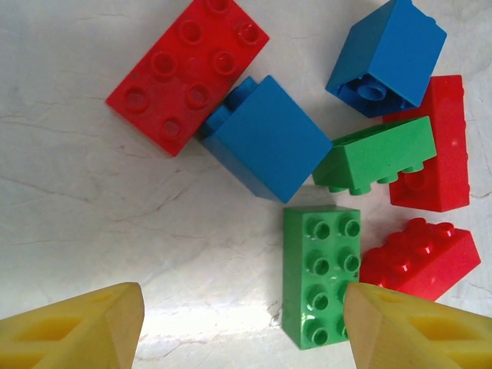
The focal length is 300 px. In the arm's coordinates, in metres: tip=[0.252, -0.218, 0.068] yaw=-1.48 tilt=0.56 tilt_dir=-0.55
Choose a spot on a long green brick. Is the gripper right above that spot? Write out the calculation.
Long green brick: at (321, 234)
Spot straight below the gripper: (205, 260)
Error right in the picture: about 0.048 m
Error up in the picture: about 0.012 m
Picture right, in the arm's axes = (cos(yaw), sin(yaw)) = (cos(-1.48), sin(-1.48)) = (0.091, -0.996)
Picture up, in the arm's axes = (-sin(yaw), cos(yaw)) = (0.996, 0.091)
Move = error right * picture right + error up * picture up = 0.048 * (0.091, -0.996) + 0.012 * (0.996, 0.091) = (0.016, -0.047) m
Goal = tip + move = (0.252, -0.218) + (0.016, -0.047) = (0.268, -0.265) m
Distance to move = sqrt(0.016^2 + (-0.047)^2) = 0.050 m
Lined up (within 0.02 m)? 0.050 >= 0.02, so no
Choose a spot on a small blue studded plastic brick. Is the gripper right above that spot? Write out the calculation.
Small blue studded plastic brick: at (392, 49)
Spot straight below the gripper: (205, 260)
Error right in the picture: about 0.074 m
Error up in the picture: about 0.093 m
Picture right, in the arm's axes = (cos(yaw), sin(yaw)) = (cos(-1.48), sin(-1.48)) = (0.091, -0.996)
Picture up, in the arm's axes = (-sin(yaw), cos(yaw)) = (0.996, 0.091)
Move = error right * picture right + error up * picture up = 0.074 * (0.091, -0.996) + 0.093 * (0.996, 0.091) = (0.099, -0.065) m
Goal = tip + move = (0.252, -0.218) + (0.099, -0.065) = (0.351, -0.283) m
Distance to move = sqrt(0.099^2 + (-0.065)^2) = 0.118 m
Lined up (within 0.02 m)? 0.118 >= 0.02, so no
